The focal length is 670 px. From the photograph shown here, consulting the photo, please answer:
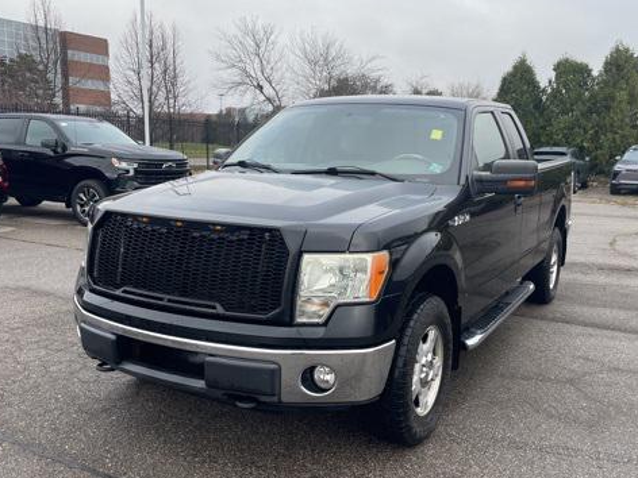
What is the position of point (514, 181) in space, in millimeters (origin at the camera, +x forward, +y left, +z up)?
(4073, -1185, 348)

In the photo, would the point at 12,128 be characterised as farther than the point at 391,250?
Yes

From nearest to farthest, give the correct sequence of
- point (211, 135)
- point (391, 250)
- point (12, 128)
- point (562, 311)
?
point (391, 250) < point (562, 311) < point (12, 128) < point (211, 135)

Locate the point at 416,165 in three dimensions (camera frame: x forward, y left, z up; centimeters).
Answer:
(426, -62, 47)

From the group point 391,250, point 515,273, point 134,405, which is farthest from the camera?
point 515,273

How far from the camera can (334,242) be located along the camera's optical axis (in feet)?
9.82

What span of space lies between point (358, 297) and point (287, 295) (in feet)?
1.05

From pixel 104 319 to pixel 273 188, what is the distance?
3.70 ft

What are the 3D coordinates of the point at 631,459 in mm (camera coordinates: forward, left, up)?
(3455, -1623, -1146)

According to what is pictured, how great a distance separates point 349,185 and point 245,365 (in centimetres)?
135

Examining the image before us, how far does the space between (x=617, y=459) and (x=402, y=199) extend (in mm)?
1757

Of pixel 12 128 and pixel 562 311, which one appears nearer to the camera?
pixel 562 311

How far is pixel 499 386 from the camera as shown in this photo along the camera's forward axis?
448 cm

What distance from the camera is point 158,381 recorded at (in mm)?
3178

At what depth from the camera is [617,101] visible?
26.5 m

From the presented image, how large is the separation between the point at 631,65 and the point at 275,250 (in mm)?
27540

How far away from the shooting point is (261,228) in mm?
3053

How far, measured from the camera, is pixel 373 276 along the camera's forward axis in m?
3.02

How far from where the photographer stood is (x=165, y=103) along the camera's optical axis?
3303 cm

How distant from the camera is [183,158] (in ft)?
39.7

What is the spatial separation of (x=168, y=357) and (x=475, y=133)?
258 cm

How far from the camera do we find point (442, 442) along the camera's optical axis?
11.9 ft

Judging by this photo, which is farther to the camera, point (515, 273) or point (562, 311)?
point (562, 311)
